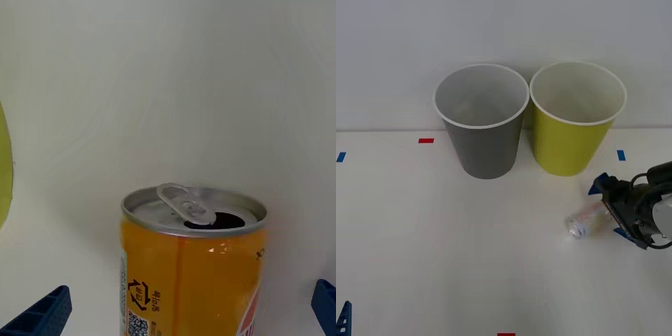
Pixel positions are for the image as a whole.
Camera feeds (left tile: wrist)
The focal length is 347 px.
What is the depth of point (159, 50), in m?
0.14
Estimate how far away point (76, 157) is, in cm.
17.5
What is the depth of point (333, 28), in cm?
11.7
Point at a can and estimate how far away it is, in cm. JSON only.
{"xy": [193, 324], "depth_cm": 10.6}
